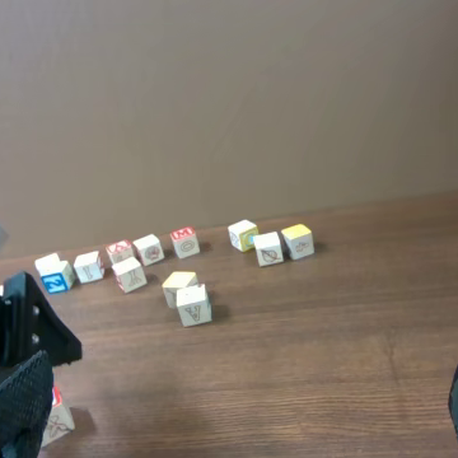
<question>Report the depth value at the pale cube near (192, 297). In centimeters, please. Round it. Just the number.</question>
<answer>43</answer>
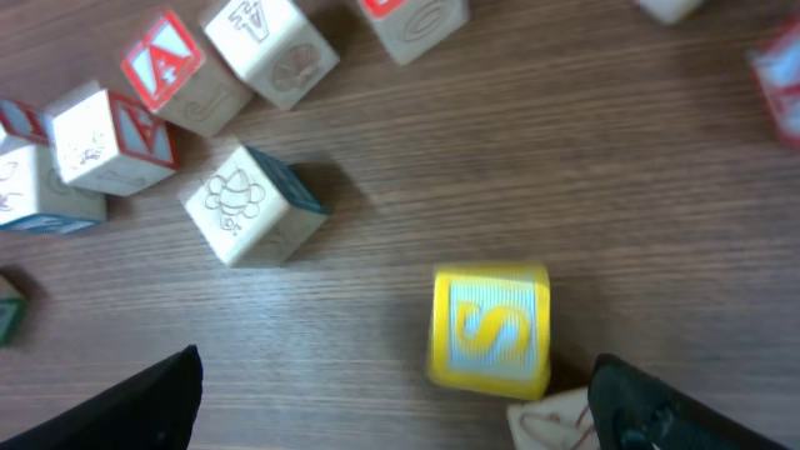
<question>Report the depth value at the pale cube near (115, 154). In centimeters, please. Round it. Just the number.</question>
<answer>16</answer>
